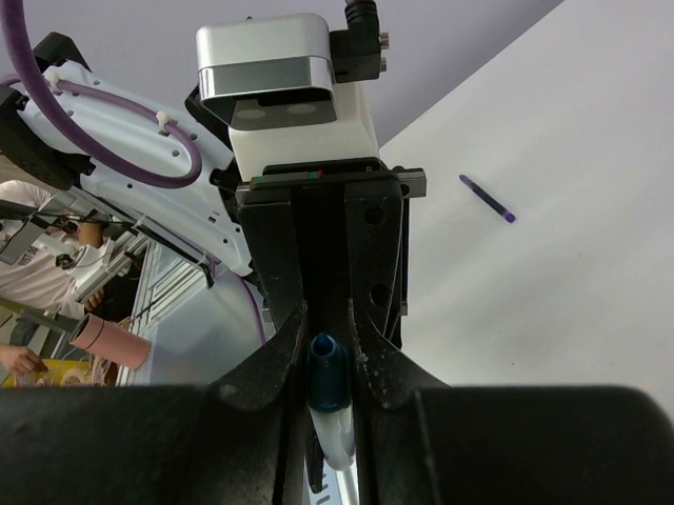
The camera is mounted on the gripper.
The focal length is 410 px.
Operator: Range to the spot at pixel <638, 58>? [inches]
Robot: 18.9 in
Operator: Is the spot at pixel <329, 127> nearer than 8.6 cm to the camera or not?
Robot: nope
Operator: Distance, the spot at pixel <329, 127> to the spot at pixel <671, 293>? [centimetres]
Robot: 33.5 cm
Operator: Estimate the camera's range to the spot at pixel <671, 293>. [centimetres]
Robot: 33.2 cm
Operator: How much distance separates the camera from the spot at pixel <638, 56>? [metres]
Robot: 0.483 m
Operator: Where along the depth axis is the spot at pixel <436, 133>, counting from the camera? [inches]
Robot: 25.4 in
